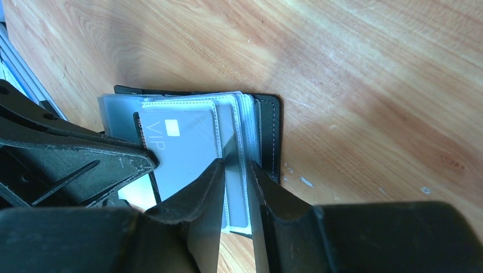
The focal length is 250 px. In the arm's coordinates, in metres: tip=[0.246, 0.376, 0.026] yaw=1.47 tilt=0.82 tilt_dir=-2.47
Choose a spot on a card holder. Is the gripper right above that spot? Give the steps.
Card holder: pixel (270, 103)
Spot straight below the gripper: (231, 163)
Gap right in the image ≈ 0.022 m
Gap up in the image ≈ 0.038 m
Image right, in the arm's axes = (cos(yaw), sin(yaw)) = (cos(1.47), sin(1.47)) = (0.101, 0.995)
Image up, in the arm's axes = (-sin(yaw), cos(yaw)) = (-0.995, 0.101)
Move = gap right × image right + gap up × image up = 0.022 × (0.101, 0.995) + 0.038 × (-0.995, 0.101) = (-0.036, 0.026) m
New position = tip + move = (0.246, 0.376) + (-0.036, 0.026) = (0.210, 0.402) m
Distance to move = √((-0.036)² + 0.026²) = 0.044 m
Lined up (within 0.02 m)? 0.044 ≥ 0.02, so no
